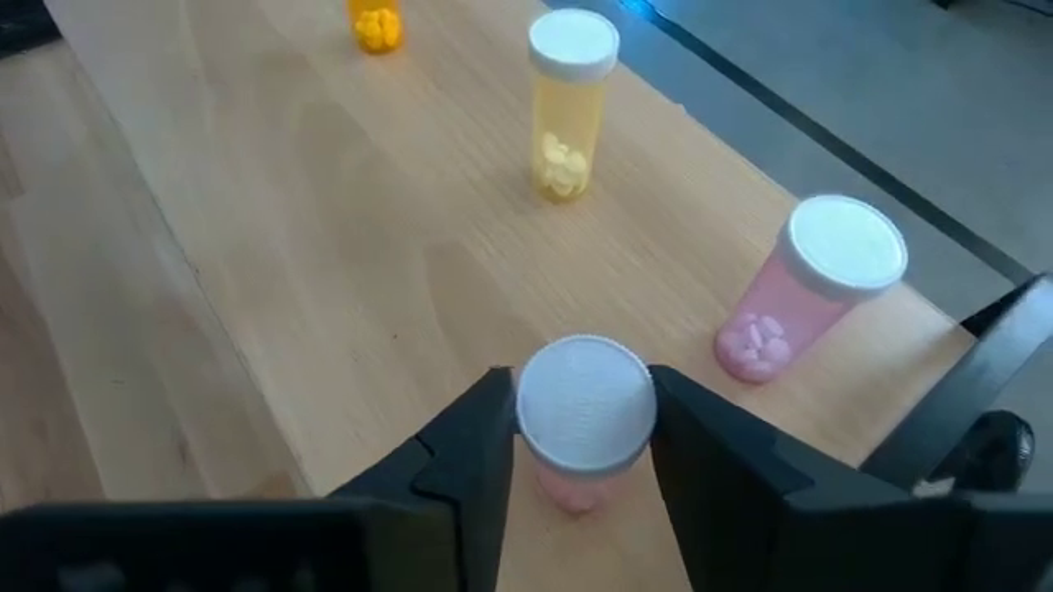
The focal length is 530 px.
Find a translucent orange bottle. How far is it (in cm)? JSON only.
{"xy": [367, 27], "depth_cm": 23.6}
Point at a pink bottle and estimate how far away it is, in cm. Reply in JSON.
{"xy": [834, 263], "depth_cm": 11.5}
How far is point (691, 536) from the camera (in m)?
0.08
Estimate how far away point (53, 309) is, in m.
0.34
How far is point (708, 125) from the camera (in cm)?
168.1
